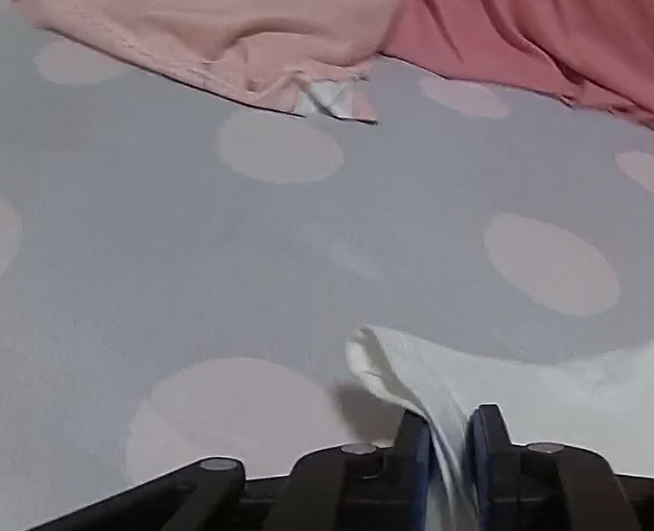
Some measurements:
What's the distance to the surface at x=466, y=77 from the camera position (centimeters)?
44.1 centimeters.
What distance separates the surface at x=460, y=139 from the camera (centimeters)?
36.3 centimeters.
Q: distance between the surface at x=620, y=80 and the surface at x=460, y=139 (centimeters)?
17.9 centimeters.
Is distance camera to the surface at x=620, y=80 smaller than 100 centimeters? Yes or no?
Yes.
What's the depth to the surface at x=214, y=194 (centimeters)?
27.4 centimeters.
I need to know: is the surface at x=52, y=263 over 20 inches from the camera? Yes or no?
No.
